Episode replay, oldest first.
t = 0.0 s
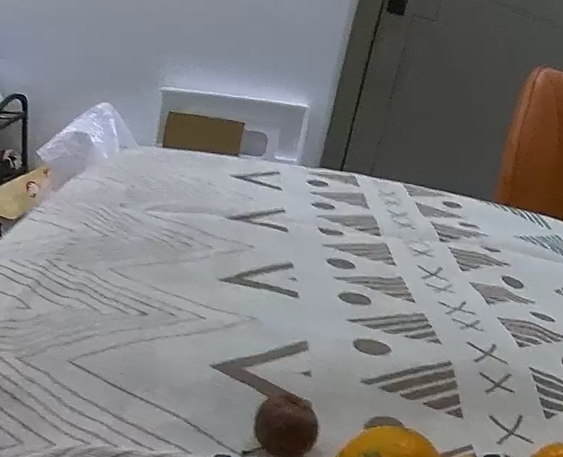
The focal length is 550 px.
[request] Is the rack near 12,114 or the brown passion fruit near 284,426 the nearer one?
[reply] the brown passion fruit
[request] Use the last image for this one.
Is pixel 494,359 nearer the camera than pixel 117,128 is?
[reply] yes
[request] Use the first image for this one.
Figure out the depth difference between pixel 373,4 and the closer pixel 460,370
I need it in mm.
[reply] 1275 mm
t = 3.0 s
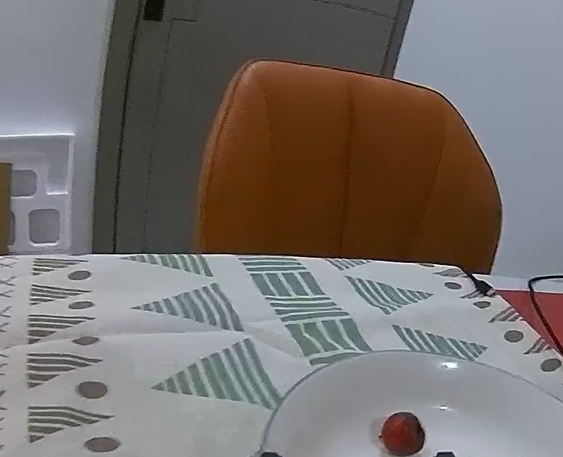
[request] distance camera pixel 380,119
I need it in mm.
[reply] 777 mm
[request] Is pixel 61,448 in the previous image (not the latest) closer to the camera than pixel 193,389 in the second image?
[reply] yes
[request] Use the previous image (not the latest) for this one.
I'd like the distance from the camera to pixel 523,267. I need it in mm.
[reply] 381 mm
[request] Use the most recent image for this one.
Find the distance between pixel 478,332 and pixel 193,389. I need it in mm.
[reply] 242 mm
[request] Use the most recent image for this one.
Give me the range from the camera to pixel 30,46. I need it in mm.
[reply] 1371 mm
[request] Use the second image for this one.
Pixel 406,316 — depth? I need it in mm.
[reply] 416 mm
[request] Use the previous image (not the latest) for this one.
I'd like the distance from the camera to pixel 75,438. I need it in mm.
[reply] 181 mm
